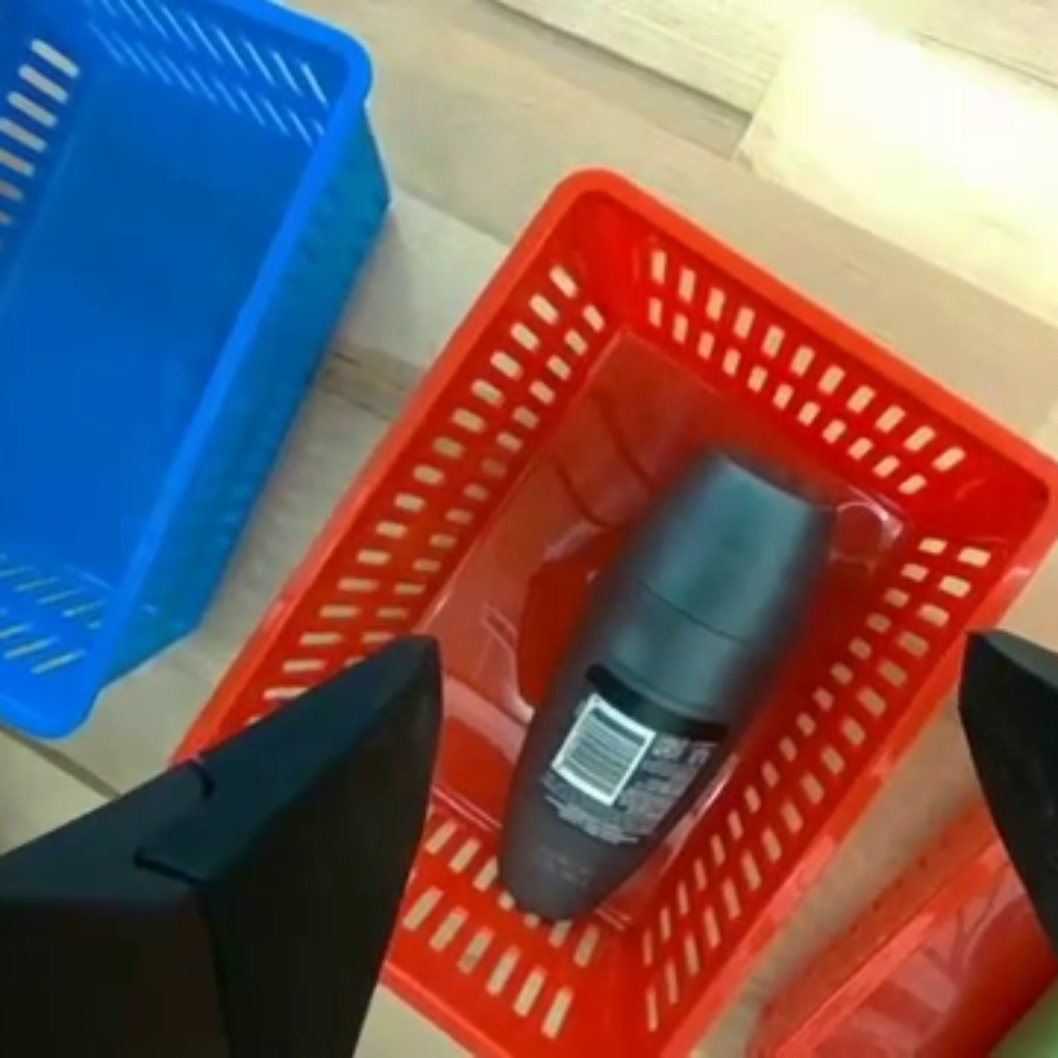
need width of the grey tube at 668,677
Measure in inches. 1.5
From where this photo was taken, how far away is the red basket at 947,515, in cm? 20.9
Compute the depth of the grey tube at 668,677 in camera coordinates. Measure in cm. 19.1
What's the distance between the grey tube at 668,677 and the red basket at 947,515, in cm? 7.2
